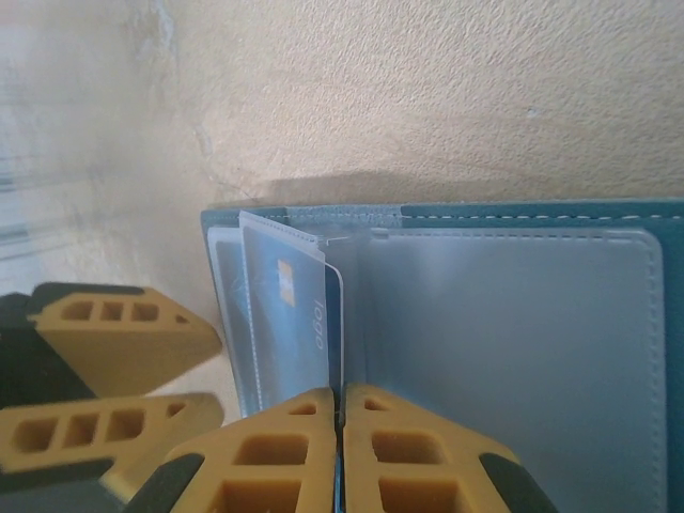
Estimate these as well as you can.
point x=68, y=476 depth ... 113 millimetres
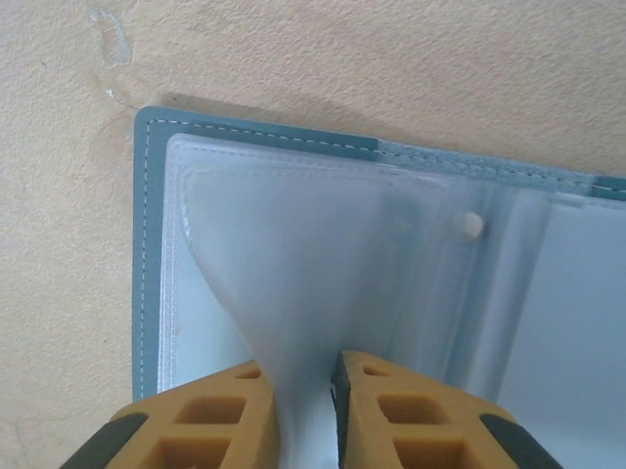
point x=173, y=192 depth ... 99 millimetres
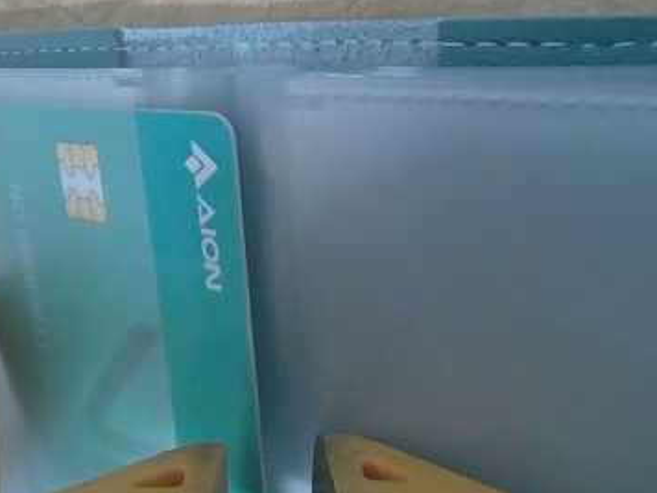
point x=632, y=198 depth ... 69 millimetres
